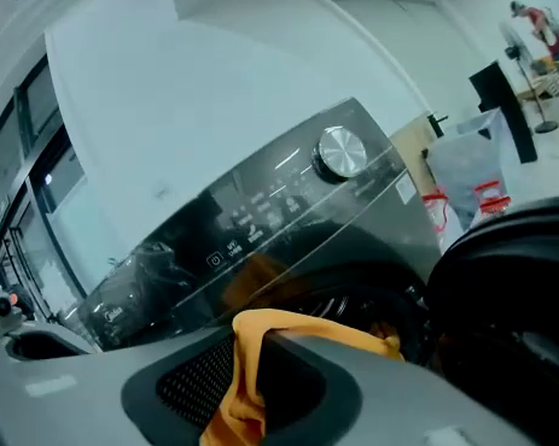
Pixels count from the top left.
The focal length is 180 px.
[request] camera to the point at (151, 241) distance pls
Tell me briefly.
[reply] Around 190mm.
[request] Compare the depth of the point at (292, 164) and the point at (254, 107); which is closer to the camera? Tell me briefly.
[reply] The point at (292, 164) is nearer the lens.
[request] Give me the depth of the point at (81, 212). Tell me briefly.
[reply] Maybe 1030mm.
[request] I'd like the distance from the camera to the point at (179, 228). Tell me briefly.
[reply] 194mm, roughly.
